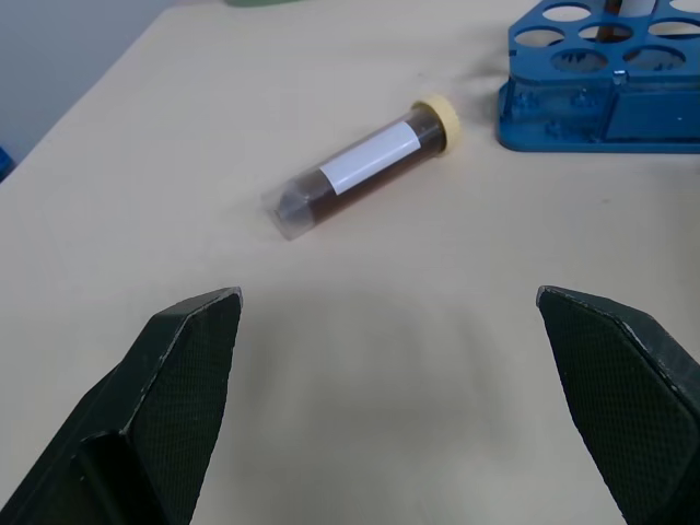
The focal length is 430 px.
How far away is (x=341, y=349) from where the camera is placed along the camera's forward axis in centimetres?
18.0

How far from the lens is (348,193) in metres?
0.228

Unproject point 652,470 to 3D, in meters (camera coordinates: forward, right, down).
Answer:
(0.065, 0.045, 0.031)

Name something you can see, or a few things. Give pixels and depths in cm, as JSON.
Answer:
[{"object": "maroon tube", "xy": [362, 164], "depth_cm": 22.7}]

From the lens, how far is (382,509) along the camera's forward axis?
13.2cm

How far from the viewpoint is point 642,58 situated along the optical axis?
22.7 centimetres

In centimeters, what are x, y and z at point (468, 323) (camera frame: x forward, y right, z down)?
(18.0, 4.9, 2.5)

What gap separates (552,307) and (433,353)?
8.3cm

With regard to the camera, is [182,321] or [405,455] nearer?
[182,321]

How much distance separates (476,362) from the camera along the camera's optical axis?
16.6 cm

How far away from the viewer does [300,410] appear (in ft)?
0.518

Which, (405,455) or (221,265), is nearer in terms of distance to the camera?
(405,455)

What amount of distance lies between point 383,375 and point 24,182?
0.996ft

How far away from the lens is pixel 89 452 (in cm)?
5.5

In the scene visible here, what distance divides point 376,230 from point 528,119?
12.1 centimetres

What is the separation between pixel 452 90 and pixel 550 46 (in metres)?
0.072

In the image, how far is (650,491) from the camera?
6.5cm

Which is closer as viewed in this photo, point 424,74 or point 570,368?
point 570,368
